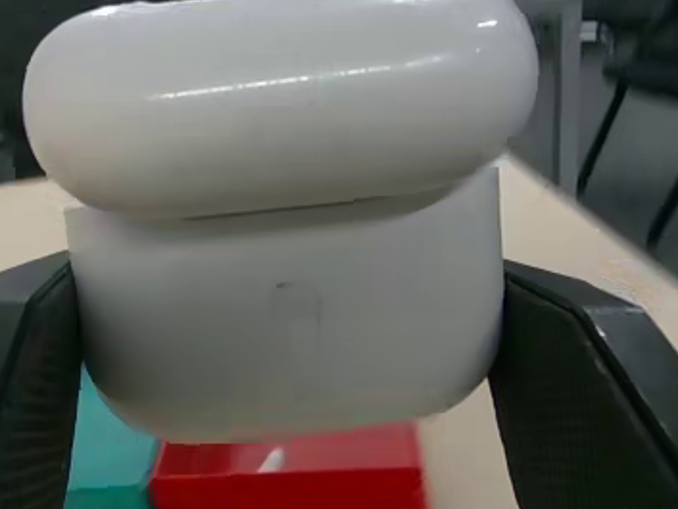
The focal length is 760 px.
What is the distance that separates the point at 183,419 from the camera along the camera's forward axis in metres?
0.084

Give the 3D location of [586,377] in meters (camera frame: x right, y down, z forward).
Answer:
(0.023, 0.011, 0.075)

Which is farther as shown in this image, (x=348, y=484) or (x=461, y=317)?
(x=348, y=484)

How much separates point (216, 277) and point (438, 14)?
36 millimetres

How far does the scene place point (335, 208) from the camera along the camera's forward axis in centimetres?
8.5

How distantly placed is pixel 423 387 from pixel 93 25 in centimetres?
5.4

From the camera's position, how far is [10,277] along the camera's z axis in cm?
8.2

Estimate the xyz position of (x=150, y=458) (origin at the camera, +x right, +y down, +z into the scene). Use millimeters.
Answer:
(-55, 60, 219)

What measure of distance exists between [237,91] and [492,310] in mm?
38

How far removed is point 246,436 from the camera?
0.086 m

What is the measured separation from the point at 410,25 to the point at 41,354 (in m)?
0.049

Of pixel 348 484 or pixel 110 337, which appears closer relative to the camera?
pixel 110 337

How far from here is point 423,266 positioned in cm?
8.6

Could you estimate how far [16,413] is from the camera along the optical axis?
0.208 feet

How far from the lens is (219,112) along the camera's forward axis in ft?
0.241

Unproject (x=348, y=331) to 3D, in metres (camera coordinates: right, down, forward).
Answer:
(0.001, 0.009, 0.087)

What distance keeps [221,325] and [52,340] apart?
18mm

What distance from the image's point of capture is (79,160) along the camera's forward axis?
73 mm

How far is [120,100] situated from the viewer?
7.2 centimetres
